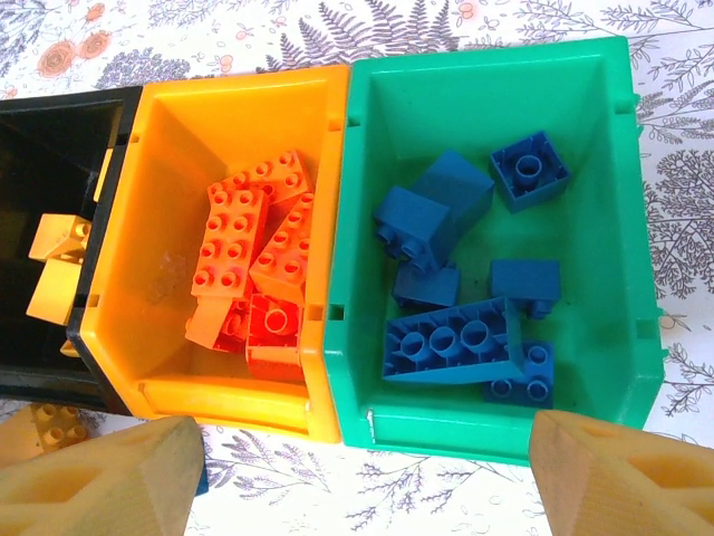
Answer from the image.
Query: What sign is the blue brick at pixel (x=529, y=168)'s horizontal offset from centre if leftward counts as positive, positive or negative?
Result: negative
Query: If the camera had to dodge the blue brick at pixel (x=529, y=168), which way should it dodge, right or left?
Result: left
